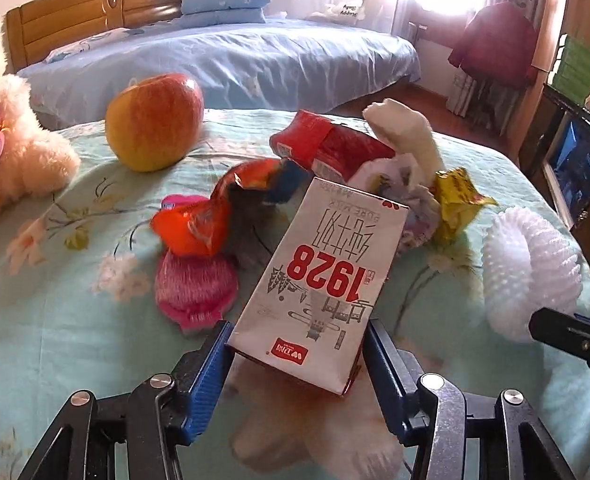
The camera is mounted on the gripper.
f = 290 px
| measured distance the wrappers at x=197, y=225 to the milk carton at x=323, y=282 | 2.9 inches |
| the milk carton at x=323, y=282 distance from viewpoint | 4.3 inches |
| farther from lens, the wrappers at x=197, y=225 or the point at x=84, y=99 | the point at x=84, y=99 |
| the point at x=159, y=19 camera range | 69.6 inches |
| the point at x=275, y=226 z distance from camera | 7.5 inches |
